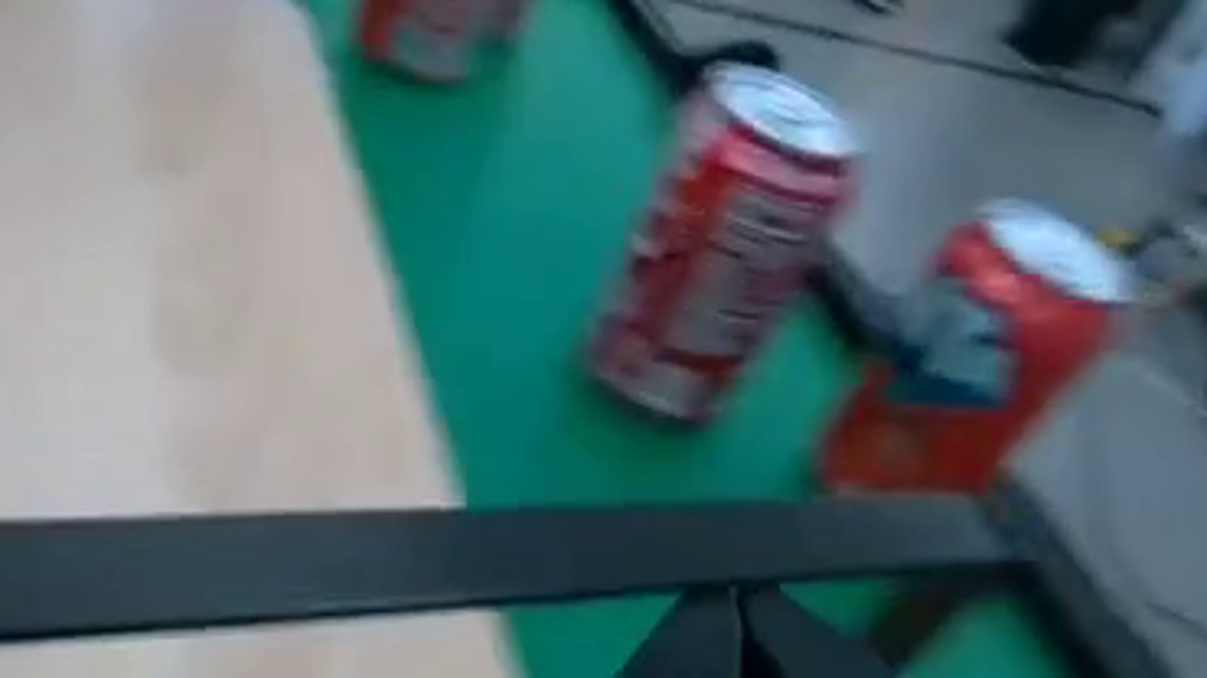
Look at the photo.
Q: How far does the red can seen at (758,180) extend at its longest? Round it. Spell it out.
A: twelve centimetres
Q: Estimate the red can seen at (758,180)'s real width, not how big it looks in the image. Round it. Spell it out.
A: six centimetres
